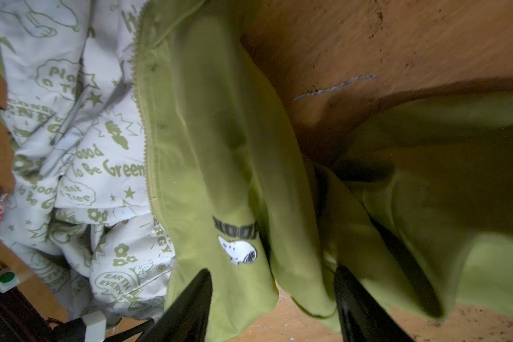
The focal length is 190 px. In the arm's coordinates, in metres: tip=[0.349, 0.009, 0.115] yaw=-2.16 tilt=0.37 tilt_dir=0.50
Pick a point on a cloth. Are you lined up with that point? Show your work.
Cloth: at (80, 226)
Where the gripper would land: (304, 190)
Gap right in the image ~ -0.304 m
Gap up in the image ~ -0.072 m
Image right, in the arm's axes = (cos(yaw), sin(yaw)) = (cos(-2.16), sin(-2.16)) = (-0.556, -0.831)
Image up, in the arm's axes = (-sin(yaw), cos(yaw)) = (0.831, -0.556)
Move = gap right * image right + gap up * image up = -0.304 * (-0.556, -0.831) + (-0.072) * (0.831, -0.556) = (0.109, 0.293) m
New position = tip + move = (0.349, 0.009) + (0.109, 0.293) = (0.458, 0.302) m
Length of the move = sqrt(0.109**2 + 0.293**2) = 0.313 m
Lined up (within 0.02 m)? 0.313 >= 0.02, so no
